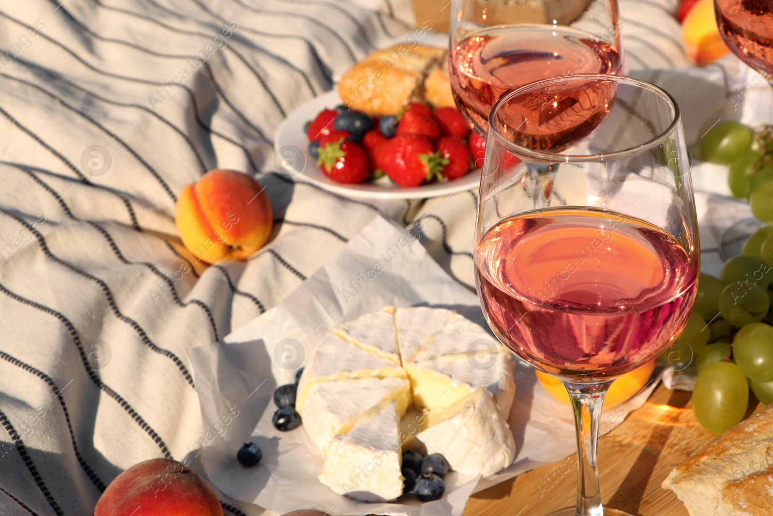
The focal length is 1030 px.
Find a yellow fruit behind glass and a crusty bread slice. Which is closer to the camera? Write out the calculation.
Yellow fruit behind glass: at (614, 390), depth ≈ 52.1 cm
Crusty bread slice: at (390, 78), depth ≈ 76.2 cm
Compare the depths: 52.1 < 76.2
Closer: yellow fruit behind glass
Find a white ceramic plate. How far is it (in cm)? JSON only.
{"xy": [309, 171], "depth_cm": 70.9}
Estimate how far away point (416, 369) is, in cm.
54.6
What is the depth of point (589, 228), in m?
0.436
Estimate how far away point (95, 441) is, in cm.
55.7
